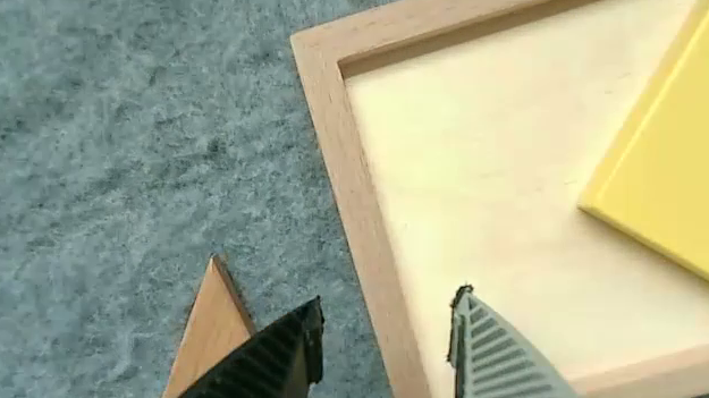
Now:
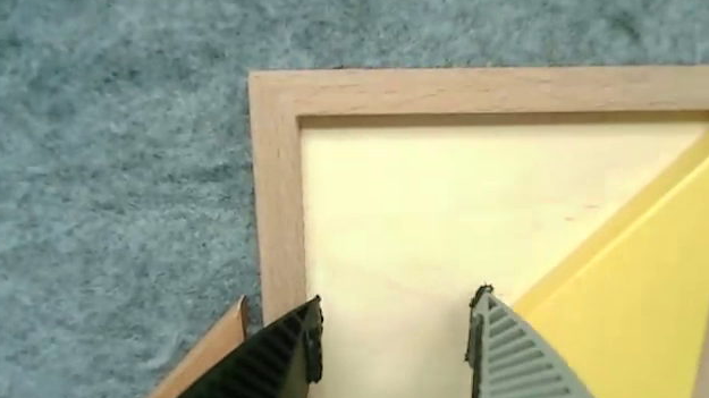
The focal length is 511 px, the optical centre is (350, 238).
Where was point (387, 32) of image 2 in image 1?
[199, 9]
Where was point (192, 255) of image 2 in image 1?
[118, 259]
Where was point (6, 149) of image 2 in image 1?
out of view
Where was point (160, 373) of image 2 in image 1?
[131, 376]
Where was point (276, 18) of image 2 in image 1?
[107, 35]
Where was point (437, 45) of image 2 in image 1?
[244, 3]
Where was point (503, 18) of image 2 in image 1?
out of view
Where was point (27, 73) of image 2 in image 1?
out of view
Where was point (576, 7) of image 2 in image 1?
out of view
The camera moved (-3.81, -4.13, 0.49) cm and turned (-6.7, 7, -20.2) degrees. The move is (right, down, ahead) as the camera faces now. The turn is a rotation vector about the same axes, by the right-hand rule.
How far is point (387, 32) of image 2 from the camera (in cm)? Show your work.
Same point in image 1: (199, 9)
Lens distortion: small
Corrected for the turn = (199, 9) rotated by (6.7, -7, 20.2) degrees = (227, -131)
Shift in y = -131 - 32 = -163 px
Pixels from centre = -131 - 238 = -369 px
Depth = (focal length * move down - pixels from centre * move ahead) / shift = (511 * (-4.13) - (-369) * 0.49) / (-163) = (-2110.43 - (-180.81)) / (-163) = -1929.62 / (-163) = 11.8 cm
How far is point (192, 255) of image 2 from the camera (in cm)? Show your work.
Same point in image 1: (118, 259)
Lens distortion: small
Corrected for the turn = (118, 259) rotated by (6.7, -7, 20.2) degrees = (54, 100)
Shift in y = 100 - 255 = -155 px
Pixels from centre = 100 - 238 = -138 px
Depth = (focal length * move down - pixels from centre * move ahead) / shift = (511 * (-4.13) - (-138) * 0.49) / (-155) = (-2110.43 - (-67.62)) / (-155) = -2042.81 / (-155) = 13.2 cm
